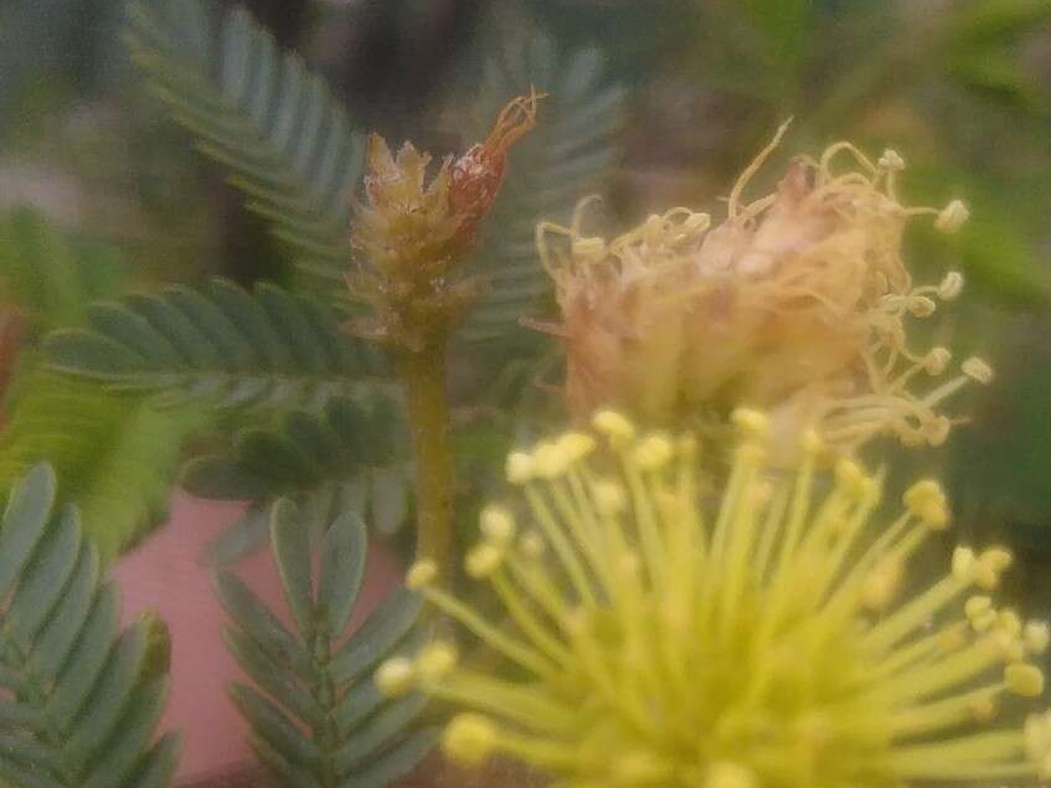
Before I do anything, I need to know how wide the faded brown flower head seen at (761, 308) is. (in cm) Leave out the unit.
=> 1.4
If I'm looking through this camera, how far away is the faded brown flower head seen at (761, 308) (cm)? Leave out the unit.
=> 7.1
